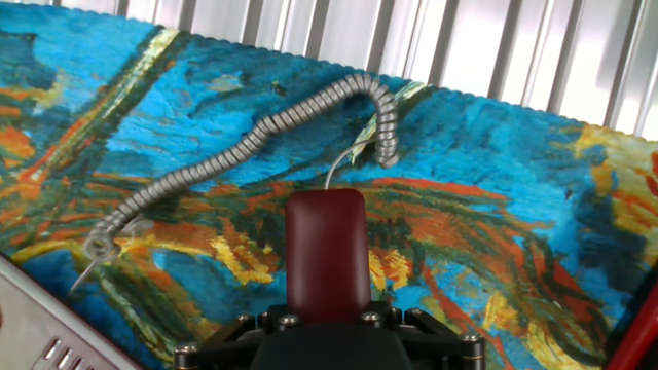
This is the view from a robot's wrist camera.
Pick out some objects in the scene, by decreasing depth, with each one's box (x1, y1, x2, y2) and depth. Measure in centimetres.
- gray coiled cable: [83, 74, 399, 264]; 29.2 cm
- gray plastic device: [0, 255, 141, 370]; 26.3 cm

